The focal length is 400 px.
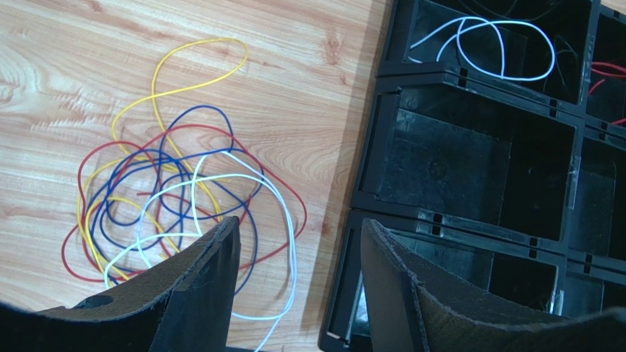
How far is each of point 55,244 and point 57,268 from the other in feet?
0.059

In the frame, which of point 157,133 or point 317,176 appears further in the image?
point 317,176

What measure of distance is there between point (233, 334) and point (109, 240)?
0.129m

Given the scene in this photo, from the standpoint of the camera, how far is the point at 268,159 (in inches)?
13.99

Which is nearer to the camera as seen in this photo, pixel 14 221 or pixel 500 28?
pixel 14 221

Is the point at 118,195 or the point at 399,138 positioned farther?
the point at 399,138

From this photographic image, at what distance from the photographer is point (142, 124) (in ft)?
1.074

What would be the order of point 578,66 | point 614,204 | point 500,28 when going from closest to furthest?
point 578,66 < point 500,28 < point 614,204

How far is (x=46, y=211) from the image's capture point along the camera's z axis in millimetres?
302

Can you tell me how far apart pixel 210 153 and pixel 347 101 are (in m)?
0.141

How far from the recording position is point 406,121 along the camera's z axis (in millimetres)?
390

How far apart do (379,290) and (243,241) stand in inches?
9.60

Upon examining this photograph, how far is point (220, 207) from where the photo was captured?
1.114 ft

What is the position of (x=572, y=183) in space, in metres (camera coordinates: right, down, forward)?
(0.219, 0.006, 0.339)

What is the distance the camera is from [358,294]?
0.323 m

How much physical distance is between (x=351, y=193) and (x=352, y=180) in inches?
0.47

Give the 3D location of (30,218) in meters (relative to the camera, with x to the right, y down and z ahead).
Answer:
(-0.220, 0.033, 0.299)

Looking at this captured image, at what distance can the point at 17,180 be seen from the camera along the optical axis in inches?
11.74

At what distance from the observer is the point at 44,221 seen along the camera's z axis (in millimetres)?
301

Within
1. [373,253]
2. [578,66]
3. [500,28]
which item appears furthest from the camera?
[500,28]

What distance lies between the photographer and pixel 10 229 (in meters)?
0.294

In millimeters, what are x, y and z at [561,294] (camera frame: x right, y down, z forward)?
(203, 97, 326)

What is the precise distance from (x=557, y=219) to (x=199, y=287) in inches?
13.45
